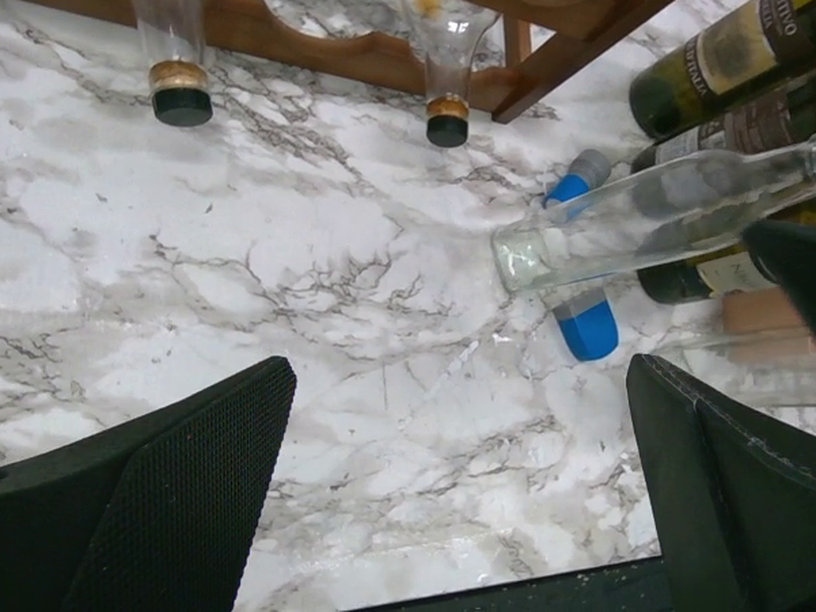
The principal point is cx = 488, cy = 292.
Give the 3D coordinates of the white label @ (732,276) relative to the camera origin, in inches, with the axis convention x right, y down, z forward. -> (7.6, -0.5, 18.2)
